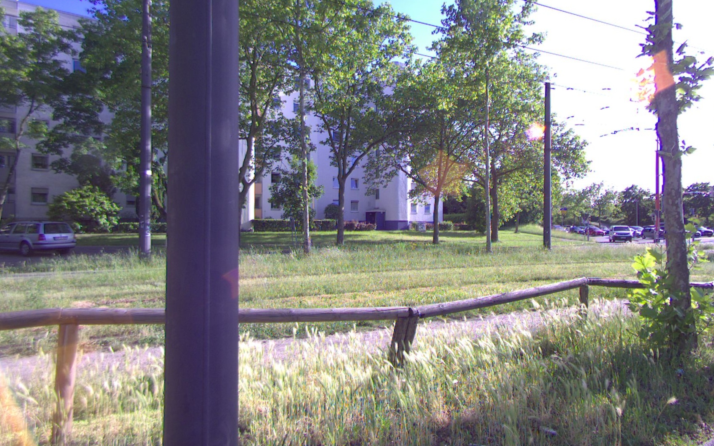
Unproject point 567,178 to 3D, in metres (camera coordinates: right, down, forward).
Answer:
(17.43, -3.55, 33.77)

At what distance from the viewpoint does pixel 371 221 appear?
54509 mm

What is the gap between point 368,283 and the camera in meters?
8.91

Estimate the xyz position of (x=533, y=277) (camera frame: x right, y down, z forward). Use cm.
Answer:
(432, 127, 1005)

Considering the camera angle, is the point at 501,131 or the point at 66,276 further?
the point at 501,131

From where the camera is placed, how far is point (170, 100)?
1837 millimetres

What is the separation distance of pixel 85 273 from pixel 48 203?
28024 millimetres

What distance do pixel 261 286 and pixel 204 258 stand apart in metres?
3.60

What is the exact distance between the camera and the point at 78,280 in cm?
925

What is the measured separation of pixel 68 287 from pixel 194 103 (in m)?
8.36

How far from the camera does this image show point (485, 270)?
11.1 meters

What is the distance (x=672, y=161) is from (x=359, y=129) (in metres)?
22.1

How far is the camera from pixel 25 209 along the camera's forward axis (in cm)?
3495

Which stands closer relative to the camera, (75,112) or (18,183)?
(75,112)

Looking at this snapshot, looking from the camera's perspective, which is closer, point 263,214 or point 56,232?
point 56,232

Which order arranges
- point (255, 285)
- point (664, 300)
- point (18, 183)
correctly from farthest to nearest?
point (18, 183) > point (255, 285) > point (664, 300)

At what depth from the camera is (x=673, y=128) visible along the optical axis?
4.21 metres

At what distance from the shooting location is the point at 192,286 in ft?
25.2

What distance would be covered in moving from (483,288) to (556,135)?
28110 mm

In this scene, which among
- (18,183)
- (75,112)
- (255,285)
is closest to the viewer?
(255,285)

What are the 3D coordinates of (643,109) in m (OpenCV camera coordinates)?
(3.18, -1.21, 4.50)

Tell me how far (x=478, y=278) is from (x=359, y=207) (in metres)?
43.7

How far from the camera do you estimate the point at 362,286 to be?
865 cm
